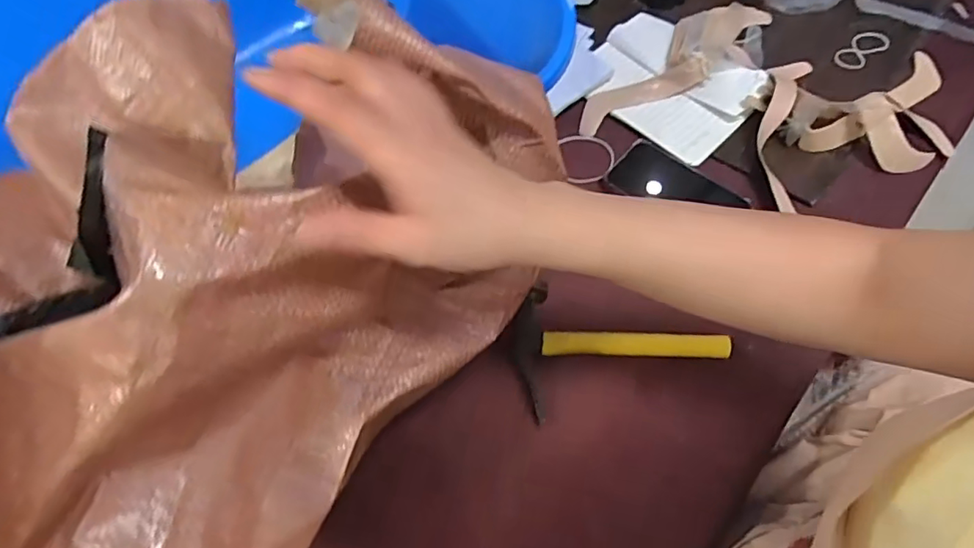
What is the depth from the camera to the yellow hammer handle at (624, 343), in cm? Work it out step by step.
Edge pixels: (541, 343), (731, 347)
Real span across the line of sight ≈ 17.4 cm
Span in the image = sqrt((731 - 541)^2 + (347 - 343)^2) = 190 px
Focal length ≈ 570 px
Distance = focal length * real span / span in the image = 570 * 17.4 / 190 = 52.2 cm
